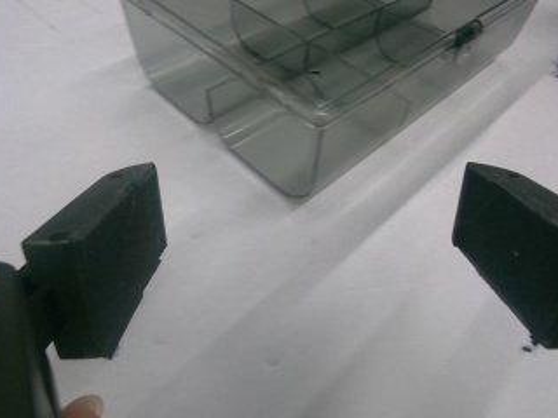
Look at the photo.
Of point (215, 80) and point (307, 21), nearest the camera position is point (215, 80).
The straight-line distance between point (215, 80) and point (81, 80) is 96 millimetres.
Ranking point (185, 23) and point (61, 293) by depth, the farther comes out as point (185, 23).
The camera sees point (445, 124) at a depth of 198 millimetres.
